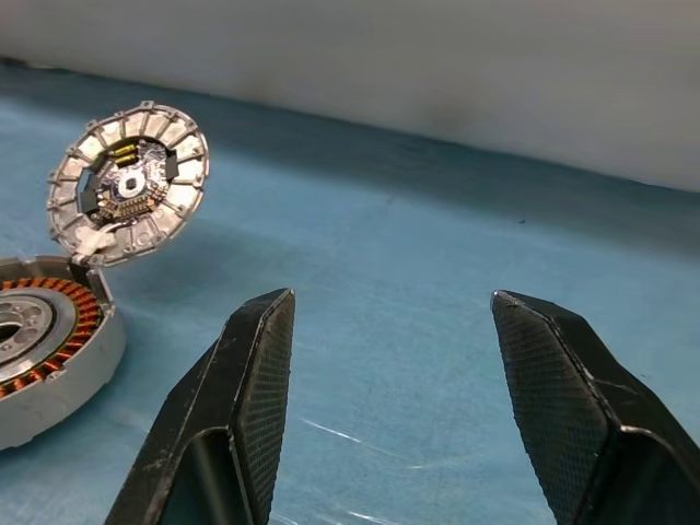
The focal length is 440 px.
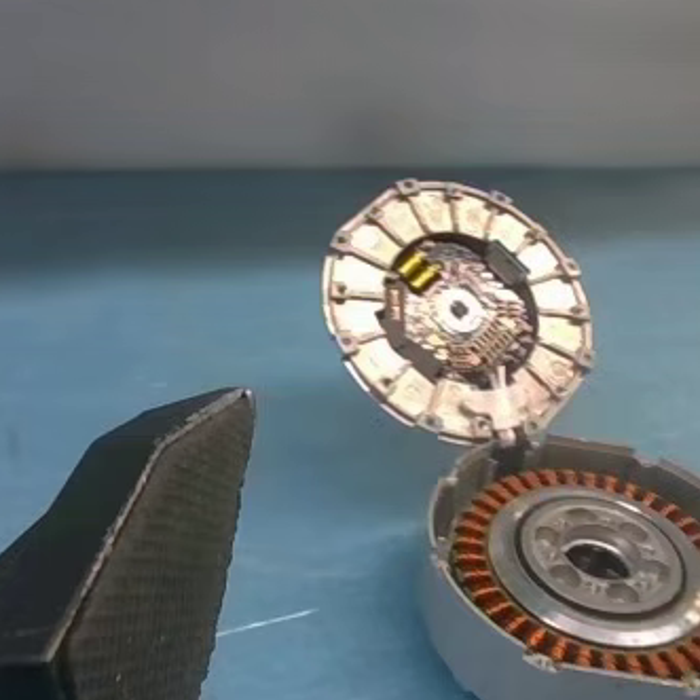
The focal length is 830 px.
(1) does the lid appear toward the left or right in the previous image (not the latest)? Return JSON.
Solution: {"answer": "left"}
